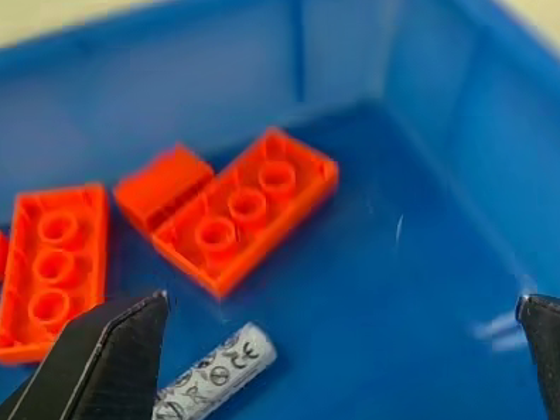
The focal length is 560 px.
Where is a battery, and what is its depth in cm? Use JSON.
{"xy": [205, 388], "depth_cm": 15.9}
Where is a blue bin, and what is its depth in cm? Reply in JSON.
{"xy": [407, 50], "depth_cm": 19.6}
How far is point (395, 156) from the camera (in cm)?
20.9
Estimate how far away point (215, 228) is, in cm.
18.2
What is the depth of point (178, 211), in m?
0.191
